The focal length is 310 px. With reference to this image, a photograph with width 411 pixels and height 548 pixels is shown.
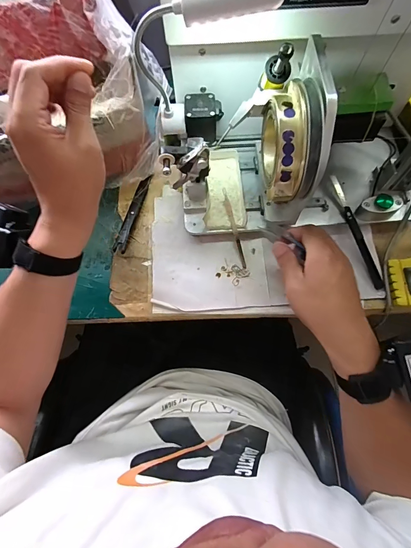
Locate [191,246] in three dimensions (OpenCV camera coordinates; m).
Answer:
(-0.021, -0.040, 0.473)

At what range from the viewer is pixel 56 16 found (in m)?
0.44

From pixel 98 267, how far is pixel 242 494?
0.34m

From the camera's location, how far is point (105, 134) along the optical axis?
16.87 inches

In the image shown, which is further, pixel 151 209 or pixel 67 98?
pixel 151 209

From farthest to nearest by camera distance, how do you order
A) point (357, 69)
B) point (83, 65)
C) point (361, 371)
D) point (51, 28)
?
point (51, 28)
point (357, 69)
point (361, 371)
point (83, 65)

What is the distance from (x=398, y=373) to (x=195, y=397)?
0.858 feet

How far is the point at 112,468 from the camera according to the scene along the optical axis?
0.31m

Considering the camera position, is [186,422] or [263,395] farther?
[263,395]

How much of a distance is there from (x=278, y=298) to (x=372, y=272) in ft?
0.46

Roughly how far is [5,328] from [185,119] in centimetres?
33.8

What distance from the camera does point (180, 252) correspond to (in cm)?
46.8

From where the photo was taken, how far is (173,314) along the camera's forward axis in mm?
437

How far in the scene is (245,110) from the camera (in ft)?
1.14

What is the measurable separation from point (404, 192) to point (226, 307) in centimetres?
32.2

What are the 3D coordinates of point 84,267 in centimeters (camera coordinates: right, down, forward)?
(-17.7, -0.9, 46.3)

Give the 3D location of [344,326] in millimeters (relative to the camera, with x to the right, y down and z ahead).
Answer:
(148, 56, 330)

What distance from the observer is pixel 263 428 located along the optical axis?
0.41 meters

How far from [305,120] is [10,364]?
0.38 metres

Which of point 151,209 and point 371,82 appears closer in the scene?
point 371,82

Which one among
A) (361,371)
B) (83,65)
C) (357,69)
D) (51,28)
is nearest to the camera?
(83,65)

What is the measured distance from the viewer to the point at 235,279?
0.45 m

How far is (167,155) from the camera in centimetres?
37.2
